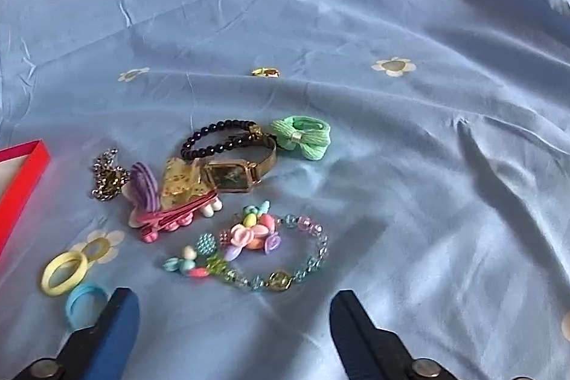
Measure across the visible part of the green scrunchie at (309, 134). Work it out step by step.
Real span ≈ 4.4 cm
Edge pixels: (273, 122), (329, 145)
Span in the image = √((329 − 273)² + (145 − 122)²) = 61 px
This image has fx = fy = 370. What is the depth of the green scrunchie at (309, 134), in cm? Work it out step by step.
Depth = focal length × real span ÷ span in the image = 370 × 4.4 ÷ 61 = 26.7 cm
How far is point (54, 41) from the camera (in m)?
0.545
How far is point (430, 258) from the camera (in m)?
0.170
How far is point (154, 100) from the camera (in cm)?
40.0
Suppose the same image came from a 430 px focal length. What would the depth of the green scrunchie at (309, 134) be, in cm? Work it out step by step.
Depth = focal length × real span ÷ span in the image = 430 × 4.4 ÷ 61 = 31.0 cm
